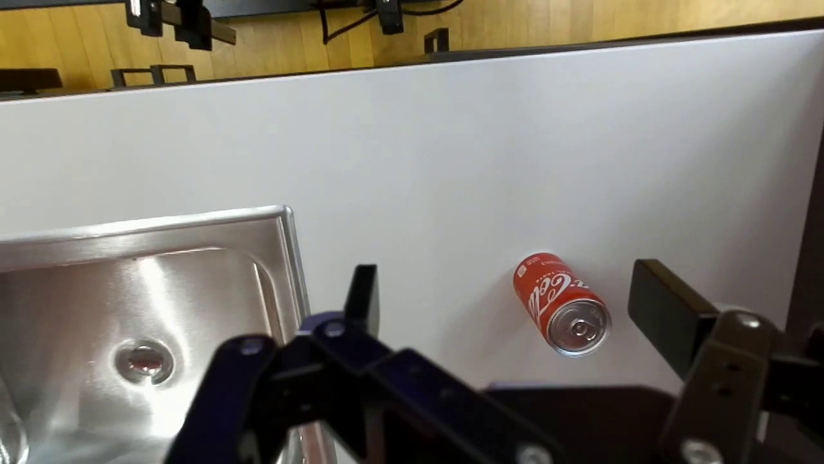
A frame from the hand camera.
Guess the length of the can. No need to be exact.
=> 11 centimetres
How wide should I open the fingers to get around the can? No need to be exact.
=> 6 centimetres
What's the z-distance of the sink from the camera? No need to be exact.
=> 47 centimetres
